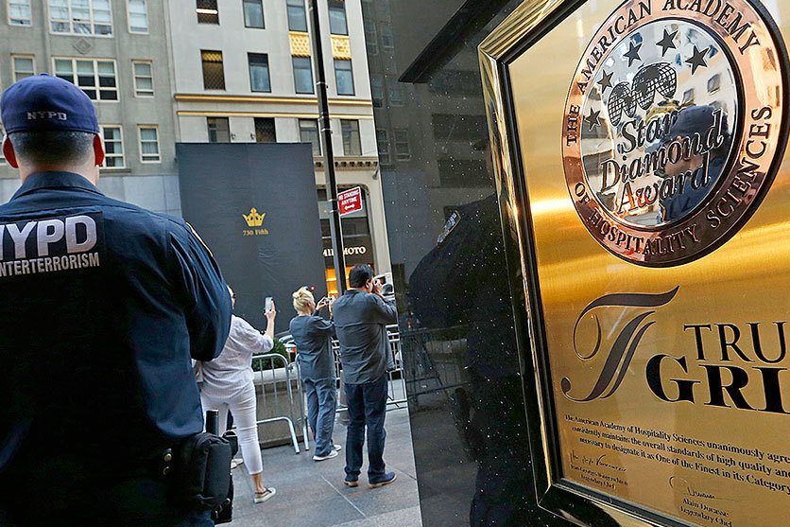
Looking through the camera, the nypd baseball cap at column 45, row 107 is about 1.6m away.
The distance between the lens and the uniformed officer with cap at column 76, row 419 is 1.4m.
